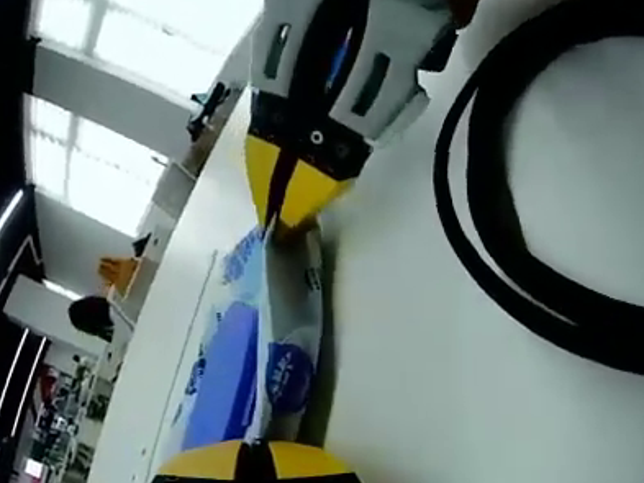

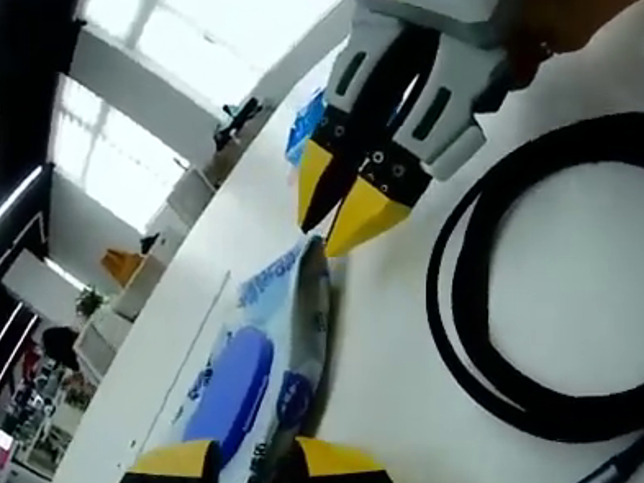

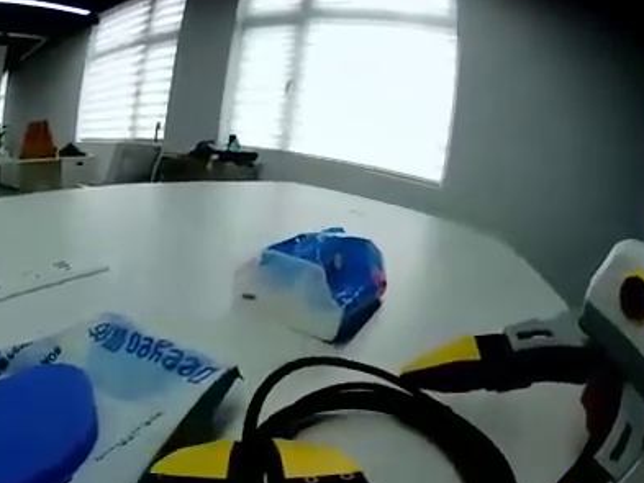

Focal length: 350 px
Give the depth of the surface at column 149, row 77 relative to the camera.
284.8 cm.
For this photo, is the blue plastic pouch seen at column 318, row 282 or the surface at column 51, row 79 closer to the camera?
The blue plastic pouch seen at column 318, row 282.
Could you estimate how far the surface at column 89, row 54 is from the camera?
312.9 cm.
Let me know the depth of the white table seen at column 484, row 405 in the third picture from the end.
7.7 cm.
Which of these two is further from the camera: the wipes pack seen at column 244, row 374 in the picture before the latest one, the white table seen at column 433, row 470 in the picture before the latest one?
The wipes pack.
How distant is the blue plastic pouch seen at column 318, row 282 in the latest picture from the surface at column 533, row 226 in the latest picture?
205.0 cm.
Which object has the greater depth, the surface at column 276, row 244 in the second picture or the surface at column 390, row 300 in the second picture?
The surface at column 276, row 244 in the second picture.
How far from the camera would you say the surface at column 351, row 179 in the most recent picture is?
228.1 cm.
